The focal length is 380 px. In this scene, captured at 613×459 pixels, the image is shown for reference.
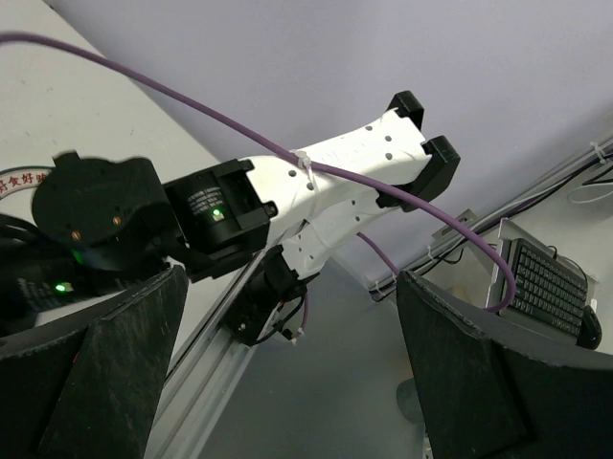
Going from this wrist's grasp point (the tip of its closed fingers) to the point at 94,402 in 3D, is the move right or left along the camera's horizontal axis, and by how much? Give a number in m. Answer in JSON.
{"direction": "left", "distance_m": 0.043}

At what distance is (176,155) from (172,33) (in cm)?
25.8

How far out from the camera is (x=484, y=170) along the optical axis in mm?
741

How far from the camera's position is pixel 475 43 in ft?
2.082

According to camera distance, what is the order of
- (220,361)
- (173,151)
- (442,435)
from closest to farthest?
(442,435) → (220,361) → (173,151)

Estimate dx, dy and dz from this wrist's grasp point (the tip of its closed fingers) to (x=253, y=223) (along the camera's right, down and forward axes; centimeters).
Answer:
(-3.4, -2.4, 14.1)

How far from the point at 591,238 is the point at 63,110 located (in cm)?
108.5

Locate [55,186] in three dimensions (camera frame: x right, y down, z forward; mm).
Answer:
(-140, -25, 208)

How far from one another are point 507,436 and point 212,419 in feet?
1.745

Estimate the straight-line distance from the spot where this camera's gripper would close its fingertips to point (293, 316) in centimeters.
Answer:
58.0

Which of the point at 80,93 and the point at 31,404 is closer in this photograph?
the point at 31,404

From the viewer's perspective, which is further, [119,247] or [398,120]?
[398,120]

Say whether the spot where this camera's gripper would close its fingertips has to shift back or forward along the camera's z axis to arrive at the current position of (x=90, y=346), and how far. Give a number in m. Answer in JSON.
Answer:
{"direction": "back", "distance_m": 0.065}

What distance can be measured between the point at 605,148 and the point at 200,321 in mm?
732

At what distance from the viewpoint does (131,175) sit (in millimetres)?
220

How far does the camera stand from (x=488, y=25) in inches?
24.25

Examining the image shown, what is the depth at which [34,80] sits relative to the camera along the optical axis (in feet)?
2.149

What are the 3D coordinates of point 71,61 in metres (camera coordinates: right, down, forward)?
(-0.465, -0.339, 0.737)

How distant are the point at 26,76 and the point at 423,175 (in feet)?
2.297

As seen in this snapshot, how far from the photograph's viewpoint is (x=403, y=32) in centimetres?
65.8

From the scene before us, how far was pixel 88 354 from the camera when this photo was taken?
0.084 meters

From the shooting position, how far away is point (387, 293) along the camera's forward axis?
3.041 ft

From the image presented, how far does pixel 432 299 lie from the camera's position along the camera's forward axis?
0.355 feet

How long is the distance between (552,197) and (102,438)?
82.7 centimetres

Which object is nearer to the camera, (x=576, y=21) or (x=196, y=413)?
(x=196, y=413)

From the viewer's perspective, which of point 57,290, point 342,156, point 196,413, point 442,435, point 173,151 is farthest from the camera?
point 173,151

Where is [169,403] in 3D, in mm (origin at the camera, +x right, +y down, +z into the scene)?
(-182, 229, 497)
